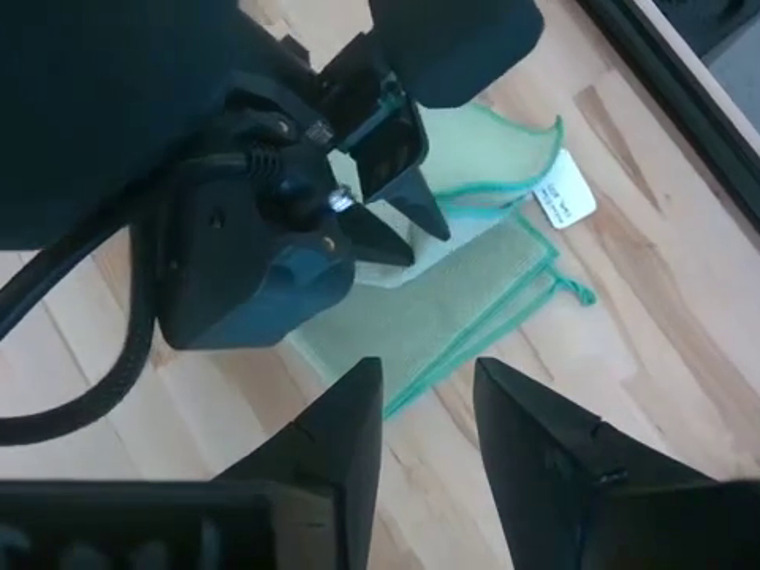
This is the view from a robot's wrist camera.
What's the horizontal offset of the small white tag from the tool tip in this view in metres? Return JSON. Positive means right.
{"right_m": 0.117}
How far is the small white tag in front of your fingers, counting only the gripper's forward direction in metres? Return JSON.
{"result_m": 0.264}
